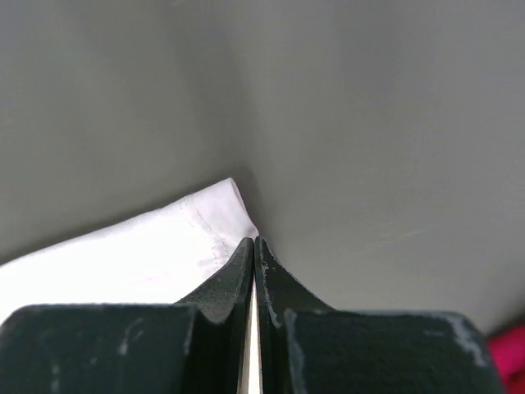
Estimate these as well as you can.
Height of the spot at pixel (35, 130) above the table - 0.0 cm
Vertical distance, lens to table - 14.1 cm
